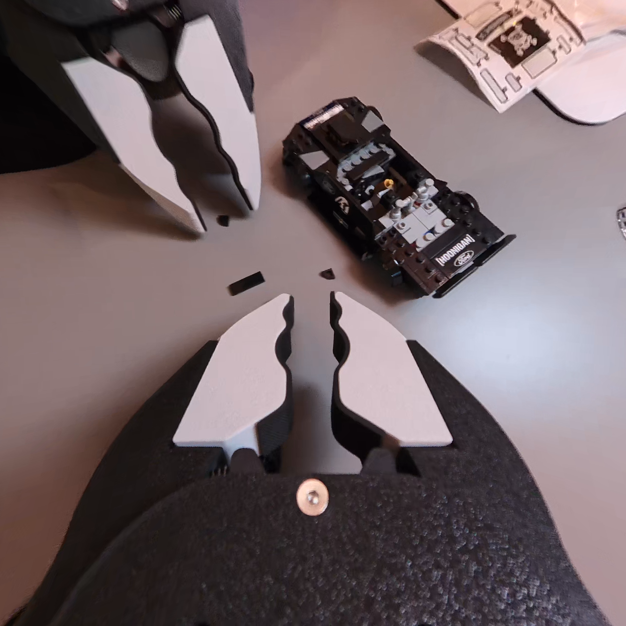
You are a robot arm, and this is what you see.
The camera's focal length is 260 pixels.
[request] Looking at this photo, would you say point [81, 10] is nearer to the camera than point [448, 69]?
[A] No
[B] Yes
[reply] B
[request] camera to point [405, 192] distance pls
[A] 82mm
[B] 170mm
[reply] B
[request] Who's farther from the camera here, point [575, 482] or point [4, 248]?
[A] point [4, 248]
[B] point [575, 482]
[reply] A
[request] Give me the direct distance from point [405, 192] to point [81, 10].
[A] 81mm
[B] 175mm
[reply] B
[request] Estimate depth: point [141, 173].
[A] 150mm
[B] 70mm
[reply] A
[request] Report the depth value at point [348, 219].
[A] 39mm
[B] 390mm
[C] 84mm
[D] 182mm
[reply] D
